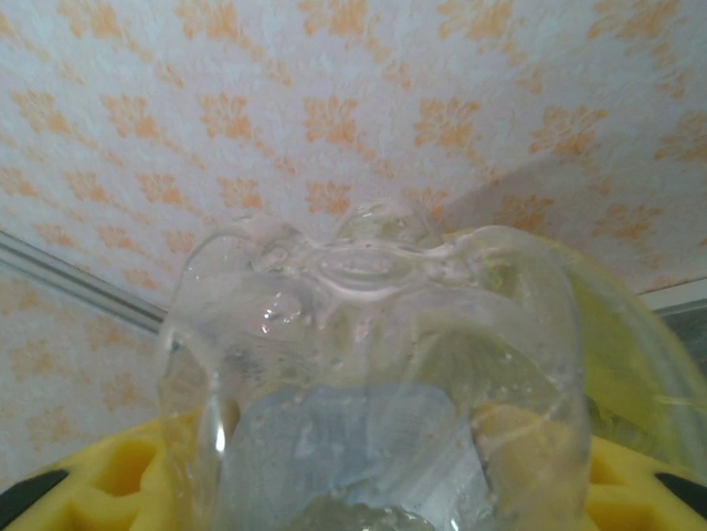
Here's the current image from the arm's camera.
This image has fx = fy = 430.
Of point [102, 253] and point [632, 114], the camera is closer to point [632, 114].
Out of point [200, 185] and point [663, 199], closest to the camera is point [663, 199].
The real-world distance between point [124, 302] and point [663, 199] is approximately 70.6 centimetres.
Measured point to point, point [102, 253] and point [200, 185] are 24.6 centimetres apart.
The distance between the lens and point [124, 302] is 67.0 centimetres.
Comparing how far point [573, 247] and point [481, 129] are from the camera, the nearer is point [481, 129].
